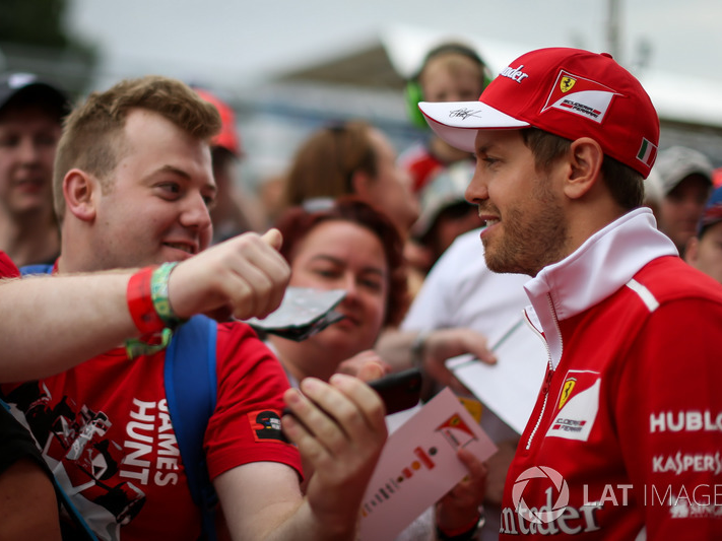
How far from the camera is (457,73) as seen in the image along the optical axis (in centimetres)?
412

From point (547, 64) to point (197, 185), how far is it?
1.09 metres

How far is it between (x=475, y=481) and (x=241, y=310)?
1.24 meters

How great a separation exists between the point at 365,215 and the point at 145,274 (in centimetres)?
184

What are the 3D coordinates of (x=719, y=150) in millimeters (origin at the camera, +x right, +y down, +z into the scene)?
(4145, -1386, 7859)

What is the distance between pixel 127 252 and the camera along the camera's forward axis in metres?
2.00

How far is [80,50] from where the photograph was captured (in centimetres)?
3248

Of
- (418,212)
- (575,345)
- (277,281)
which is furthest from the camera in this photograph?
(418,212)

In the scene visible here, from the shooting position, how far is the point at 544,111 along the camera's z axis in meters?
1.85

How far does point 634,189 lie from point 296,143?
9032mm

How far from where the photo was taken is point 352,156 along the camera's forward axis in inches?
161

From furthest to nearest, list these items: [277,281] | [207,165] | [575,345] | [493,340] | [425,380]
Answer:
[425,380]
[493,340]
[207,165]
[575,345]
[277,281]

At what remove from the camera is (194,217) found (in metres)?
2.02

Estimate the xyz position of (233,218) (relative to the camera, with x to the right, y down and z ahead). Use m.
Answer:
(-0.97, -0.39, 5.11)

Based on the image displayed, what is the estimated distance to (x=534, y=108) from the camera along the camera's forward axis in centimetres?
187

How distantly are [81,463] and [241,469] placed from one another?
42cm

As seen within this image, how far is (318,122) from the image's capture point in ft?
35.1

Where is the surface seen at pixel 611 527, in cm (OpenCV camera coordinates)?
(55, 57, 150)

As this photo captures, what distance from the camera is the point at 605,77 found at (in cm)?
185

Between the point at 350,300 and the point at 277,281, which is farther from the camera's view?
the point at 350,300

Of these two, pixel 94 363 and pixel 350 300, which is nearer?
pixel 94 363

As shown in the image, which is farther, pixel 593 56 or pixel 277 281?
pixel 593 56

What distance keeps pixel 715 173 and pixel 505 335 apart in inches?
105
